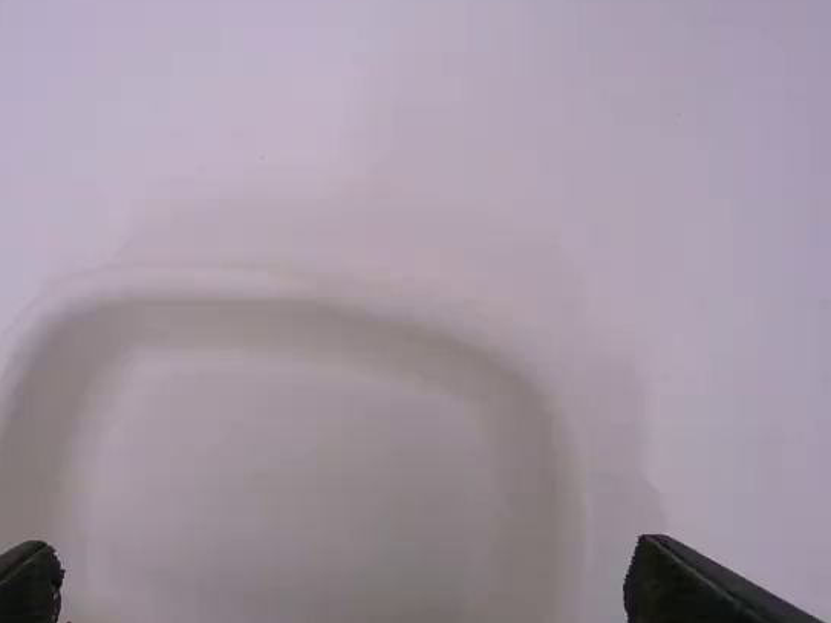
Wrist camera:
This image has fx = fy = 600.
(1) Is the fingertip distance to the dish near column 280, row 362 shorter than 300 millimeters? Answer yes or no.
Solution: Yes.
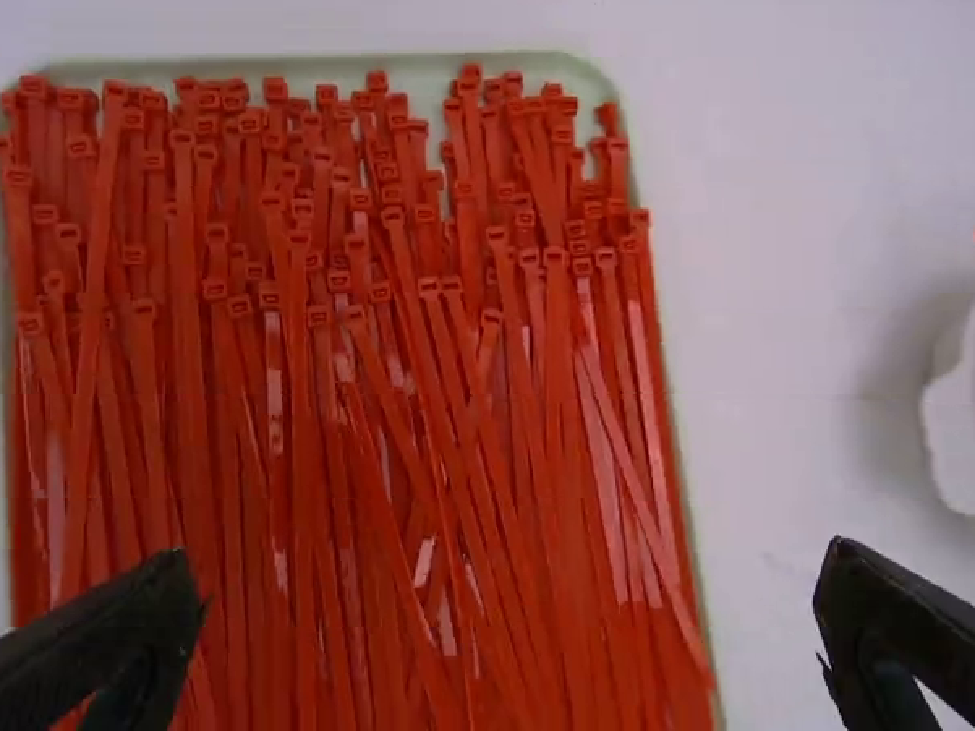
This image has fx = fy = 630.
(2) Is the fingertip distance to the pale green tray near column 596, row 75 shorter than 170 millimeters? Answer yes or no.
Solution: No.
